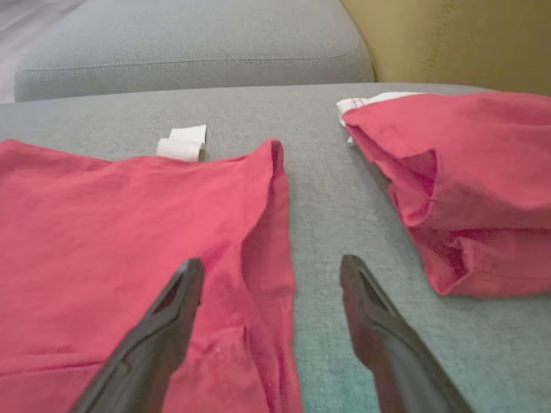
> Is the spot at pixel [294, 378] less than 6 cm out from the lens?
no
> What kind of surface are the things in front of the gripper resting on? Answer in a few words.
A grey upholstered seat
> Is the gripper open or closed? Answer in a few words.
It is open.
> Looking at this photo, what's the depth of the spot at pixel [454, 209]? Measure in cm. Number only.
13.8
> How far from the camera would you say the yellow backrest at [514, 20] is? Measure in cm. Number only.
39.9
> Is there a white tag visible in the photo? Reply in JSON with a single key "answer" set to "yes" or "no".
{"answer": "yes"}
